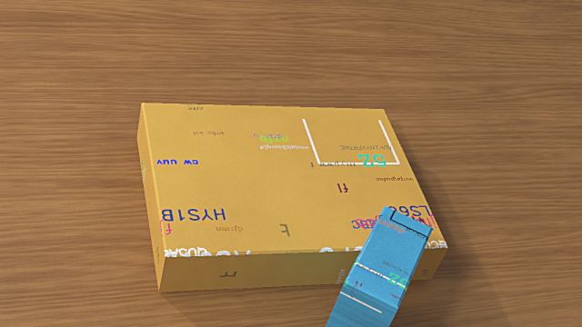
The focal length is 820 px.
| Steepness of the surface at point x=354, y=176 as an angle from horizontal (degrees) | 0 |
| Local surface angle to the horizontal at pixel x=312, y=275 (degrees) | 90 |
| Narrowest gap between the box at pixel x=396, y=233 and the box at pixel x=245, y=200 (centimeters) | 0.9 |
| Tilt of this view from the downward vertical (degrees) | 49 |
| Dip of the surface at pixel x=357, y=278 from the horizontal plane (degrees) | 0 |
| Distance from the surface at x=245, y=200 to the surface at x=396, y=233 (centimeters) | 7.1 |
